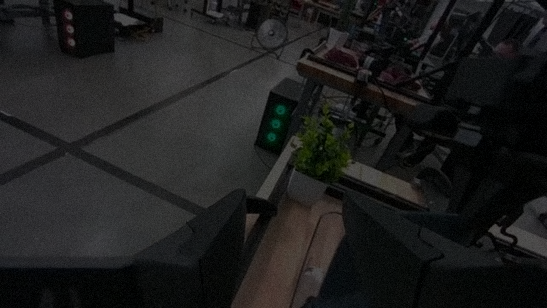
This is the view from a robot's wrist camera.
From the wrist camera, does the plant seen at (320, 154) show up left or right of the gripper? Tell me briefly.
Right, no doubt.
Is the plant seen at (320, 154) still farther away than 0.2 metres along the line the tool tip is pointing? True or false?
true
